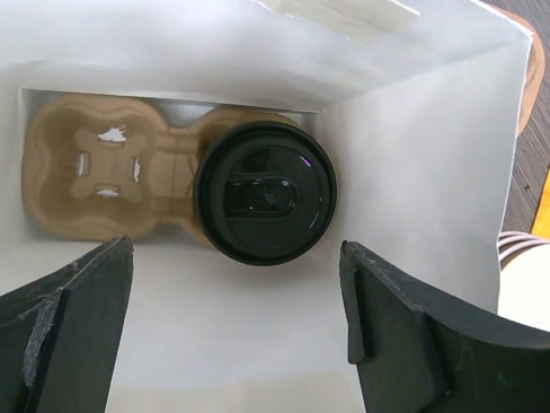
Seen from the wrist camera, the black lid is offset from the fingertips by 15mm to the right.
Seen from the wrist camera, the brown pulp carrier tray at (109, 173) is offset from the fingertips by 107mm to the left.
Seen from the wrist camera, the bag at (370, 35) is offset from the fingertips by 46mm to the right.
Counting only the direction the gripper points, the black lid is ahead of the jaw tips by 87mm.
The estimated depth of the bag from the camera is 150mm.
